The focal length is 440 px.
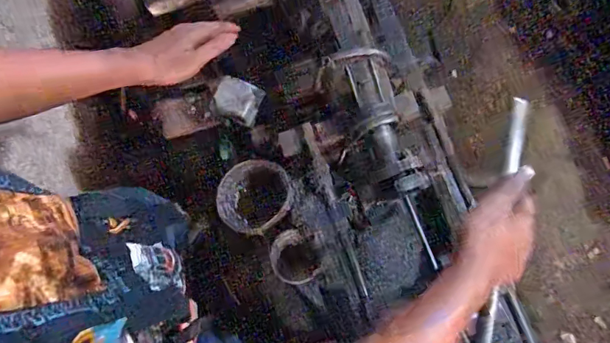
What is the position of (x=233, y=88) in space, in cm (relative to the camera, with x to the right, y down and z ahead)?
(-12.5, -14.5, 76.6)

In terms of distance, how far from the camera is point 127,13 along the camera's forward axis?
1.22 metres

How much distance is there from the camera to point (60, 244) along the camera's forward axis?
316mm

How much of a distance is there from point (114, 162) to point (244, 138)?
0.720ft

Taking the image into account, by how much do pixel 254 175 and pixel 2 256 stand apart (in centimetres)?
49.0

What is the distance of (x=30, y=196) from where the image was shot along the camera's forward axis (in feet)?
1.11

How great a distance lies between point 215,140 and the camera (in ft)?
2.52

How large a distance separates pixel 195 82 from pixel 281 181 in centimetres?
22.9

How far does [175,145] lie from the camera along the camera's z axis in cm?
75.6

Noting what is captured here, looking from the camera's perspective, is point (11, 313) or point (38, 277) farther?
point (38, 277)

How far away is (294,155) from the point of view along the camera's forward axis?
75.4 centimetres

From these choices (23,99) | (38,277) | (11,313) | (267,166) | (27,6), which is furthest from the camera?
(27,6)

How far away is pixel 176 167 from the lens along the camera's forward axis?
0.75 meters

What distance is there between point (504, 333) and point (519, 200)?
356 mm

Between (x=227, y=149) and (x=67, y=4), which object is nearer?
(x=227, y=149)

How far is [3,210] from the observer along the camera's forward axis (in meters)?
0.30

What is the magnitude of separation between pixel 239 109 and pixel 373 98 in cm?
23.4

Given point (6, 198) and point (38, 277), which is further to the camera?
point (6, 198)

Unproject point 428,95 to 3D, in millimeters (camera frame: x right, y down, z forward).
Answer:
(347, -215, 1229)

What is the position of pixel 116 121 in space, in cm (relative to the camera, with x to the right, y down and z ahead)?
(-31.3, -8.4, 72.3)

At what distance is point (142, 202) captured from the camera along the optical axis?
0.70 m

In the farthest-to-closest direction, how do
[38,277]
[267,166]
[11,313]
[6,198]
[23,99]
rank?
[267,166] > [23,99] > [6,198] > [38,277] > [11,313]

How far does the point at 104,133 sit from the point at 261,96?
26.8cm
